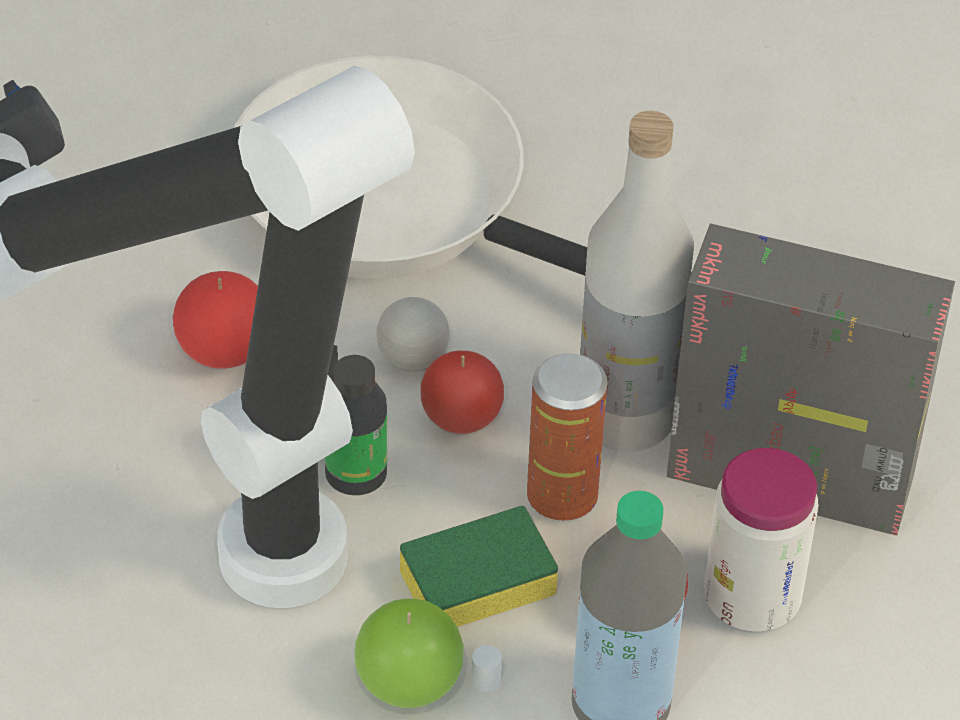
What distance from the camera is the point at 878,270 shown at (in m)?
1.940

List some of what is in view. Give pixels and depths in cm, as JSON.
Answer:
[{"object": "cap", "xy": [486, 668], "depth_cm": 193.3}, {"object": "ball", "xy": [413, 333], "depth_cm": 211.3}]

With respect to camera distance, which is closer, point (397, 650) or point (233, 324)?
point (397, 650)

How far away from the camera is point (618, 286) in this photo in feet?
6.480

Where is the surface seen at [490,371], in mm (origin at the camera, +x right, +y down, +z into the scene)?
(8, 9, 2085)

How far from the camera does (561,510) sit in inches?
80.41

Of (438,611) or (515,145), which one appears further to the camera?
(515,145)

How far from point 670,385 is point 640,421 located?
0.036 metres

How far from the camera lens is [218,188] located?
5.519 feet

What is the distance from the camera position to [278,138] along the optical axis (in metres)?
1.604

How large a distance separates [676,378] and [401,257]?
24.9cm

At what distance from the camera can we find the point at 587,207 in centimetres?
227.8

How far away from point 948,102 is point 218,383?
2.249ft

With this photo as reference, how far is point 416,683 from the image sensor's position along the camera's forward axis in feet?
6.227

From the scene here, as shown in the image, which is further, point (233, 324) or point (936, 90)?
point (936, 90)

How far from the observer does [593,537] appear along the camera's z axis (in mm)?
2048

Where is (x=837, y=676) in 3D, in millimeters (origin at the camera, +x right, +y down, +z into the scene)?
(253, 224, 1968)

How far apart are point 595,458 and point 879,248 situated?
0.375 meters
